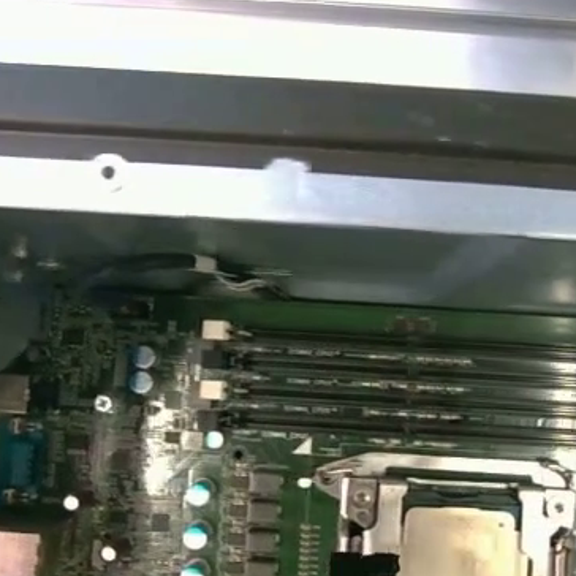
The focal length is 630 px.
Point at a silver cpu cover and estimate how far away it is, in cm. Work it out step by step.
Location: (477, 529)
Edges: (340, 538), (571, 551)
Size in the image = √((571 − 340)² + (551 − 538)²) = 231 px
Actual size ≈ 8.1 cm
Distance from the camera = focal length × actual size / size in the image = 630 × 8.1 / 231 = 22.1 cm
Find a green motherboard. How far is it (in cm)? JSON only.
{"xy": [185, 418], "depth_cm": 22.6}
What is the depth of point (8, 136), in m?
0.08
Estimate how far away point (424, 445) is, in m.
0.23
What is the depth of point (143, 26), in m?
0.26
